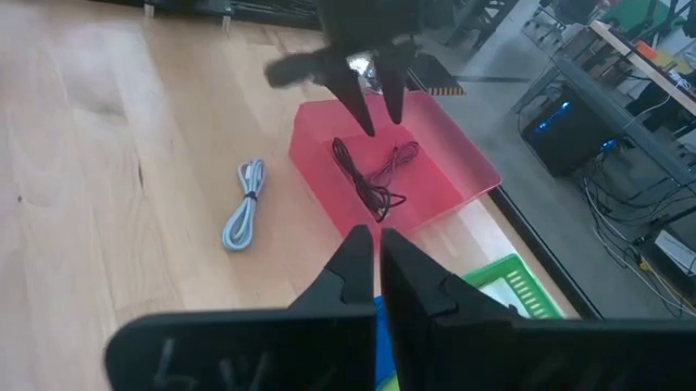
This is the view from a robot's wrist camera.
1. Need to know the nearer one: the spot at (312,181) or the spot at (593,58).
The spot at (312,181).
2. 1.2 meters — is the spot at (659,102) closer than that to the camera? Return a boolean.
False
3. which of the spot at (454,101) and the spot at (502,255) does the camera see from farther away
The spot at (454,101).
